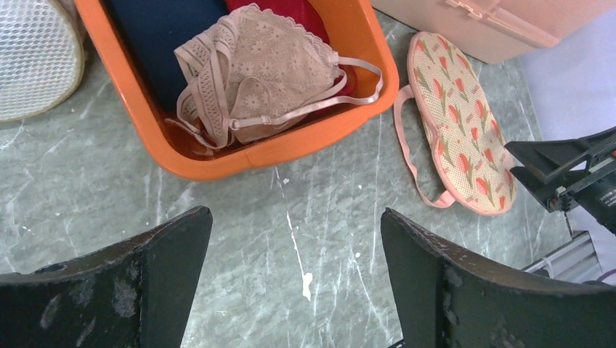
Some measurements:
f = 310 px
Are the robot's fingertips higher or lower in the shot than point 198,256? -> higher
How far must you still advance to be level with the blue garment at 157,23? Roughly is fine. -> 0.23 metres
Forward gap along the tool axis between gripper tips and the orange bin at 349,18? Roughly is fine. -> 0.30 metres
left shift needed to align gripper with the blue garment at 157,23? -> yep
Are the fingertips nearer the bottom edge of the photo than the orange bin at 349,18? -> yep
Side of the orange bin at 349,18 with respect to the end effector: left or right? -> right
